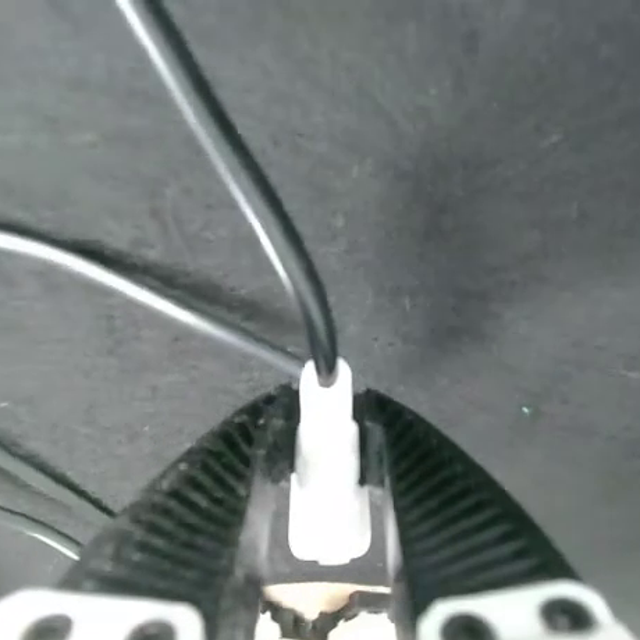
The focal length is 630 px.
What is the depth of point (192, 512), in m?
0.10
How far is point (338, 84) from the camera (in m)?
0.10
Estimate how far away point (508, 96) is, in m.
0.10
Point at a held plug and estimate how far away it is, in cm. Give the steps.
Position in the image: (331, 482)
Edges: (329, 387), (329, 565)
Span in the image = 565 - 387 = 178 px
True span ≈ 3.7 cm
Distance from the camera = focal length × true span / span in the image = 630 × 3.7 / 178 = 13.1 cm
